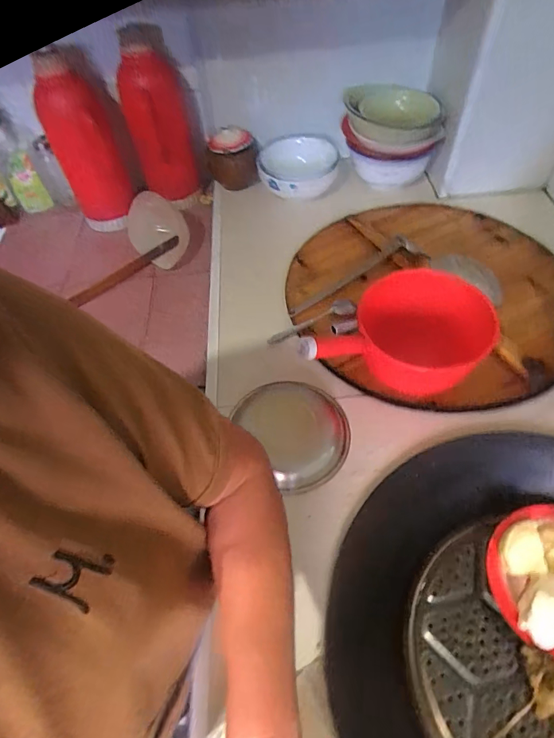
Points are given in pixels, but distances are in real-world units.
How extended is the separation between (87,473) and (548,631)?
570mm

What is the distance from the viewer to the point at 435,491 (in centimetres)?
67.7

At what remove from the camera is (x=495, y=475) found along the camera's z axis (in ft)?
2.093

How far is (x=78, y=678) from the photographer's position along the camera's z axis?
23.1 cm

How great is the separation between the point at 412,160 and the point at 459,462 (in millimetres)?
663

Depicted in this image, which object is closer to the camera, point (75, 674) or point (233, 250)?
point (75, 674)

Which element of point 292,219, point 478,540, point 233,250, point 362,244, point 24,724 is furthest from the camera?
point 233,250

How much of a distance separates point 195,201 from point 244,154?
184 mm

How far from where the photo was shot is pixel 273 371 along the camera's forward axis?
0.725 meters

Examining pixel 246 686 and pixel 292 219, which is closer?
pixel 246 686

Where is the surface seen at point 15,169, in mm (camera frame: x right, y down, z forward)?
(-647, -494, 1044)

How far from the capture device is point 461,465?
2.136 ft

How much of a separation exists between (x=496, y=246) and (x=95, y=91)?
0.915 metres

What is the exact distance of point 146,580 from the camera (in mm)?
273

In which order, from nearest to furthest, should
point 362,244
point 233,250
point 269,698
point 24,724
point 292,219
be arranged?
1. point 24,724
2. point 269,698
3. point 362,244
4. point 292,219
5. point 233,250

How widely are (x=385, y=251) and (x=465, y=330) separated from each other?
26.0 cm

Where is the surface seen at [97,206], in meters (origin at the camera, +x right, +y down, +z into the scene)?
(-0.437, -0.397, 1.031)

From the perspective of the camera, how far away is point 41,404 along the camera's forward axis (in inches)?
8.43

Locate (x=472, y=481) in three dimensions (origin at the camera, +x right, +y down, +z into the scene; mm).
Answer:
(301, 173, 652)

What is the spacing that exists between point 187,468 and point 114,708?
0.149 meters

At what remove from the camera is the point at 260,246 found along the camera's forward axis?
3.909 ft

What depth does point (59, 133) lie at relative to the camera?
954 mm
